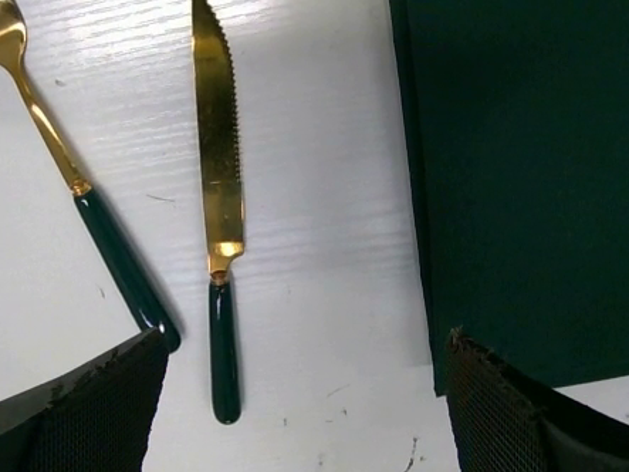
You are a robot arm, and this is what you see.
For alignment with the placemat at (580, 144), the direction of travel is right.
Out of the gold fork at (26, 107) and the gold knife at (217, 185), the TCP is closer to the gold knife.
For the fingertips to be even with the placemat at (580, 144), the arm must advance 10 centimeters.
